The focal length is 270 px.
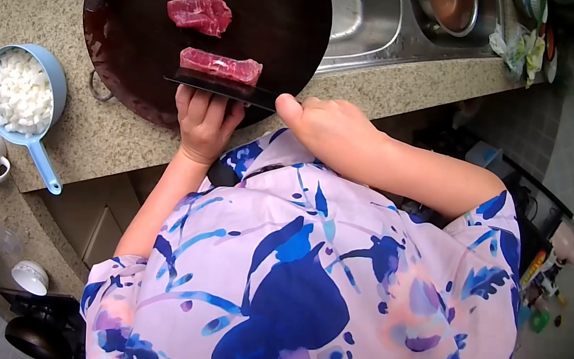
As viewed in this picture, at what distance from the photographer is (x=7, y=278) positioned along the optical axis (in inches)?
19.31

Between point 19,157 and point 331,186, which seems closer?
point 331,186

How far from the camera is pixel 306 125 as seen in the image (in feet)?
0.943

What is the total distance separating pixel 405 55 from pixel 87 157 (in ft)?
2.249

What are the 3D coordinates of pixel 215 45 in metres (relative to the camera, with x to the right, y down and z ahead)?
(-0.095, -0.186, 0.336)

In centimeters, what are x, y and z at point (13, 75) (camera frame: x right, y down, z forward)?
(-40.8, -14.8, 22.6)

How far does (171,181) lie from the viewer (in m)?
0.358

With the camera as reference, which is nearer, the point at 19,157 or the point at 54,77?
the point at 54,77

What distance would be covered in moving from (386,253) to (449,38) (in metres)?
0.847

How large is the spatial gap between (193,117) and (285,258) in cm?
20.5

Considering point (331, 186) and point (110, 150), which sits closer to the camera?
point (331, 186)

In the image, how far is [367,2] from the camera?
542 millimetres

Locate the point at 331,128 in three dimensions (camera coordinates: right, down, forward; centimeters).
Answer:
(4.8, -5.2, 28.2)

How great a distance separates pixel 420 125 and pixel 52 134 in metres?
2.099

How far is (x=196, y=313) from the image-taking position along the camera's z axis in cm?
17.7

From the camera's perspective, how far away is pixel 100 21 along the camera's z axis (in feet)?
0.860

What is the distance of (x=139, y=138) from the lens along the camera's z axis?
413mm

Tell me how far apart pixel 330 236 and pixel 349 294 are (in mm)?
49

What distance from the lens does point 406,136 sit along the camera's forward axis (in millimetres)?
2066

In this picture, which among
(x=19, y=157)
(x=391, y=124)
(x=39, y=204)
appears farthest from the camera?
(x=391, y=124)

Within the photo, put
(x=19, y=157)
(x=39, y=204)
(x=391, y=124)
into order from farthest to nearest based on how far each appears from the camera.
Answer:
1. (x=391, y=124)
2. (x=39, y=204)
3. (x=19, y=157)

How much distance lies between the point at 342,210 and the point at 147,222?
267 millimetres

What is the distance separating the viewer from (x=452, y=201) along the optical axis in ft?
0.889
